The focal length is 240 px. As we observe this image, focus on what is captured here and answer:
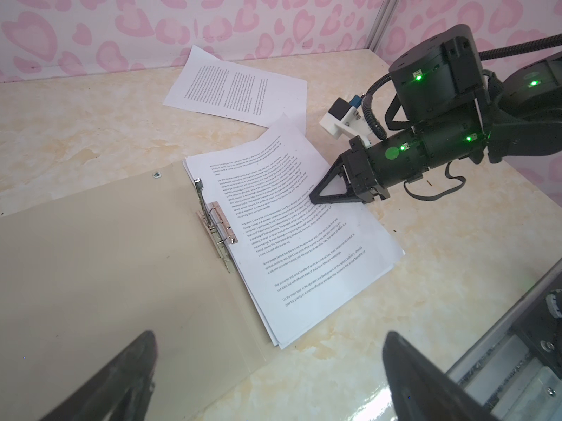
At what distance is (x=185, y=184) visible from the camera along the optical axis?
370 mm

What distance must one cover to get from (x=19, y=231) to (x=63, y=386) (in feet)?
0.629

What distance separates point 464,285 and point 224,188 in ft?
1.303

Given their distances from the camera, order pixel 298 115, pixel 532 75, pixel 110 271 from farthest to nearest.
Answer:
pixel 298 115, pixel 110 271, pixel 532 75

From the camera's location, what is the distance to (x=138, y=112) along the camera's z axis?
1.436ft

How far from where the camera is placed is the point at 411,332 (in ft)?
1.054

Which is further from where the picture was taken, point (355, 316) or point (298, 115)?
point (298, 115)

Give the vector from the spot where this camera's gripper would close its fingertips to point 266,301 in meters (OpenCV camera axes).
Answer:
(-0.013, 0.057, 0.205)

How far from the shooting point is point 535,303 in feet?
1.245

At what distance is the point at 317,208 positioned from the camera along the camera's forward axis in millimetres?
397

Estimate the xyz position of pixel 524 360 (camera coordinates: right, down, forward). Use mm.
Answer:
(324, 186, 334)

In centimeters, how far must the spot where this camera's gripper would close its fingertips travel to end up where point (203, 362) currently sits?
20.6

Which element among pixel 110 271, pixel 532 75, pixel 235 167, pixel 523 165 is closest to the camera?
pixel 532 75

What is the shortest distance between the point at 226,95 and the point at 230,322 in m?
0.440

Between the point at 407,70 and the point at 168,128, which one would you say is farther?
the point at 168,128

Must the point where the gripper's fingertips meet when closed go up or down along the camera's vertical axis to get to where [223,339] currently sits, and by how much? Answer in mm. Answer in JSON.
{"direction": "down", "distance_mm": 88}

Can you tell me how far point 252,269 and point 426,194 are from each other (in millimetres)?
372

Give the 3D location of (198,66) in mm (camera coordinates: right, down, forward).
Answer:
(-198, -324, 557)

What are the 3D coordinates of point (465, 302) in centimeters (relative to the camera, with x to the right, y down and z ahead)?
(27.0, 12.6, 36.3)

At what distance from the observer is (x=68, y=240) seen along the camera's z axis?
28.9 centimetres

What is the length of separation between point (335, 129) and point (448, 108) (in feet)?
0.444

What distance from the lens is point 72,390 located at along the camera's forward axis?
0.717 feet

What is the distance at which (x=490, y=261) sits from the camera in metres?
0.414

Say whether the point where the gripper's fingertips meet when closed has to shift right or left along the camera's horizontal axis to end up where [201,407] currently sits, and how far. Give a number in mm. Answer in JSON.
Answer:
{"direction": "left", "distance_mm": 74}

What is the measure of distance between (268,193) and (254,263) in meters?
0.119

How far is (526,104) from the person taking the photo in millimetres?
217

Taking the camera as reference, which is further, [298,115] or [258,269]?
[298,115]
